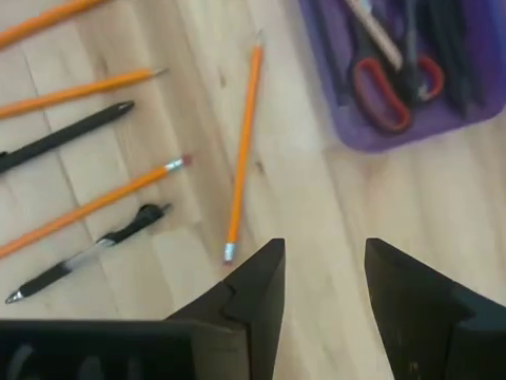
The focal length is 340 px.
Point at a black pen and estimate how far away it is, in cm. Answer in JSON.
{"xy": [4, 159], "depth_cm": 25.3}
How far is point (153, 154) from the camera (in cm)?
27.1
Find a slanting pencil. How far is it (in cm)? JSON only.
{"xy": [257, 53], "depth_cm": 27.0}
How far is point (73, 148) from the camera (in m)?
0.264
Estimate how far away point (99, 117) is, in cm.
25.9
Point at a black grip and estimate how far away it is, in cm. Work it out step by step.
Position in the image: (150, 212)
Opposite edges: (110, 240), (159, 207)
Apparent size = √((159 − 110)² + (240 − 207)²) = 59 px
Actual size ≈ 4.8 cm
Depth = focal length × actual size ÷ apparent size = 340 × 4.8 ÷ 59 = 27.7 cm
